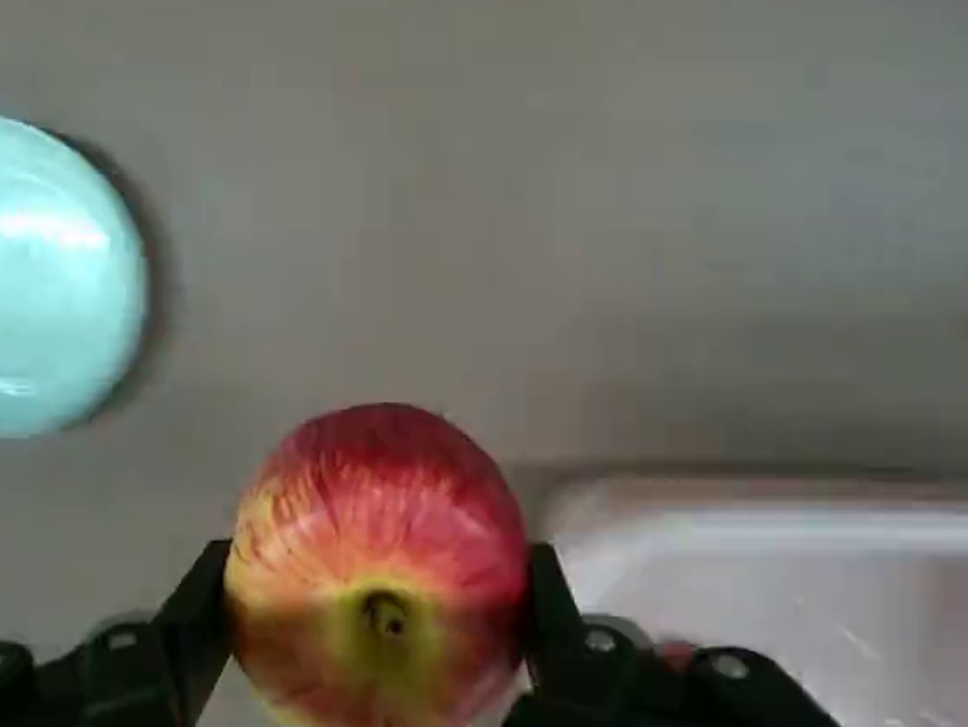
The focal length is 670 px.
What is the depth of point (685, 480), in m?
0.422
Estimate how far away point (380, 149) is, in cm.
41.4
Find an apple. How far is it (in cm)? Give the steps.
Location: (375, 574)
Opposite edges: (225, 575), (525, 575)
Size in pixels = 525 - 225 = 300 px
Actual size ≈ 5.8 cm
Depth = focal length * actual size / size in pixels = 670 * 5.8 / 300 = 13.0 cm
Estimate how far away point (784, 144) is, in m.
0.402
